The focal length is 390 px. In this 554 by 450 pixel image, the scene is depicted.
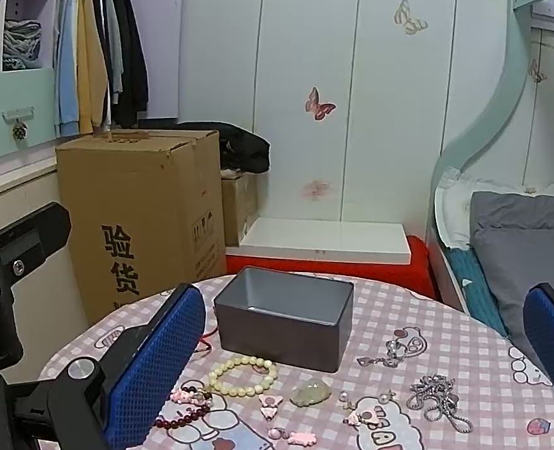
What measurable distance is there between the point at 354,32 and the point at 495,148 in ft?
2.50

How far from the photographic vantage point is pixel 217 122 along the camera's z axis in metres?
1.55

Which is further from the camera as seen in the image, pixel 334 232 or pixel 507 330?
pixel 334 232

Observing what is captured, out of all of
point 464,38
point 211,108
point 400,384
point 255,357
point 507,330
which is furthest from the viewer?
point 211,108

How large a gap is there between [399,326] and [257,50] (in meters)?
1.34

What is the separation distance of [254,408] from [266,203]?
4.582 feet

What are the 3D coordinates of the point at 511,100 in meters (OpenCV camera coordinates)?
(0.935, -0.495, 1.328)

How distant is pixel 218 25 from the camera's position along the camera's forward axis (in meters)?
1.50

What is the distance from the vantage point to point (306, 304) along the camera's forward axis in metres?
0.50

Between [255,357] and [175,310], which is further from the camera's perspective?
[255,357]

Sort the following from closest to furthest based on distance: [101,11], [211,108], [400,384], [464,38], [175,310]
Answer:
1. [175,310]
2. [400,384]
3. [101,11]
4. [464,38]
5. [211,108]

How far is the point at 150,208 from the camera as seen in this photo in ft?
3.38

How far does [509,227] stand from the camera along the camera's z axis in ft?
3.90

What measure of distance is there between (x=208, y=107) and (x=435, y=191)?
3.360 feet

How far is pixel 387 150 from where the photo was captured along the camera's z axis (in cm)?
155.0

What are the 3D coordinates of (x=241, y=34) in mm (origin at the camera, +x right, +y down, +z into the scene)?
(-172, -770, 1494)

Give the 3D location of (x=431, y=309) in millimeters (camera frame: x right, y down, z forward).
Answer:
(209, 122, 513)

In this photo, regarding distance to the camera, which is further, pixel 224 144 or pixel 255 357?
pixel 224 144

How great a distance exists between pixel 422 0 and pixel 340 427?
152.2 cm

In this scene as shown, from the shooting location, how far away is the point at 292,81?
1.53 meters

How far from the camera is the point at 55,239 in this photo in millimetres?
141

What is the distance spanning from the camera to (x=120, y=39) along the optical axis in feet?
4.40

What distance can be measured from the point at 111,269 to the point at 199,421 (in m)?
0.91
